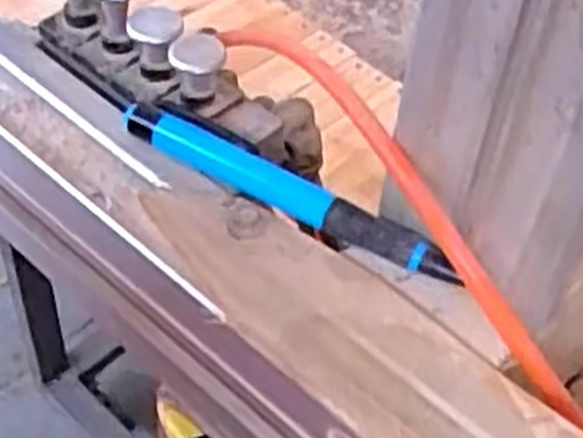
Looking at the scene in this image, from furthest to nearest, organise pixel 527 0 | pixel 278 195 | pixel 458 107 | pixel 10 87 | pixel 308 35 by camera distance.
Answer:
pixel 308 35 > pixel 10 87 > pixel 278 195 > pixel 458 107 > pixel 527 0

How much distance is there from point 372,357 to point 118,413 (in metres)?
1.243

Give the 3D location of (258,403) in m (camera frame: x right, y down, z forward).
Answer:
(-0.011, 0.059, 0.318)

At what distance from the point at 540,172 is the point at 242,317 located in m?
0.094

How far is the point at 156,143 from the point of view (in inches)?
12.84

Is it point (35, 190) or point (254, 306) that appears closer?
point (254, 306)

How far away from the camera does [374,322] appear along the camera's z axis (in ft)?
0.948

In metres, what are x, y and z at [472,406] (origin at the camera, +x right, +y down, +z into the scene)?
(0.050, 0.052, 0.273)

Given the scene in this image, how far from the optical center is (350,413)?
27.9 centimetres

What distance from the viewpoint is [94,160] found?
0.332 m

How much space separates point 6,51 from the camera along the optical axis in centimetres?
35.8

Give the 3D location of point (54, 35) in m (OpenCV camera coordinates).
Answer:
(-0.087, -0.067, 0.360)

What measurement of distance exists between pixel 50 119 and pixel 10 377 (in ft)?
4.068

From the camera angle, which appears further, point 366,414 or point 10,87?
point 10,87

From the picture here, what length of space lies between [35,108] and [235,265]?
0.101 metres

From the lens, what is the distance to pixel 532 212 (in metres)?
0.274

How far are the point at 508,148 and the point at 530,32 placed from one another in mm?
36

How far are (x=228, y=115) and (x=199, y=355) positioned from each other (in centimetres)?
8.4

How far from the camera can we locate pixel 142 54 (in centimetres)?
34.1

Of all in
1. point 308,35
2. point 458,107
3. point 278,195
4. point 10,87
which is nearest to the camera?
point 458,107

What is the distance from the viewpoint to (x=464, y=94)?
268 millimetres

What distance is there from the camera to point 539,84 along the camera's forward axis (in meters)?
0.248
